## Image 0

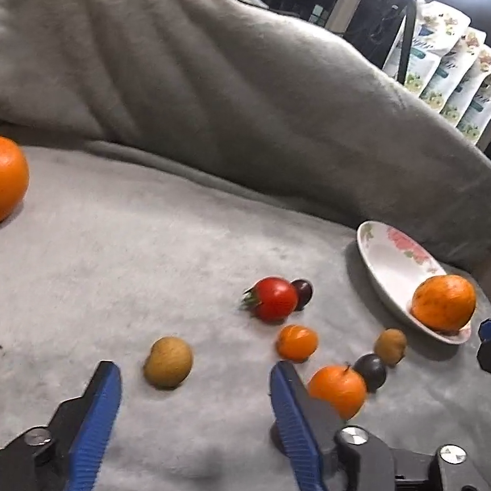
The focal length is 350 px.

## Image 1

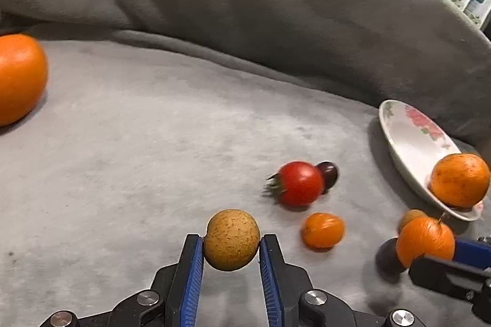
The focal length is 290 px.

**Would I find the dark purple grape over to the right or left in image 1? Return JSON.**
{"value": "right"}

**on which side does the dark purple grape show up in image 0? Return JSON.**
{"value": "right"}

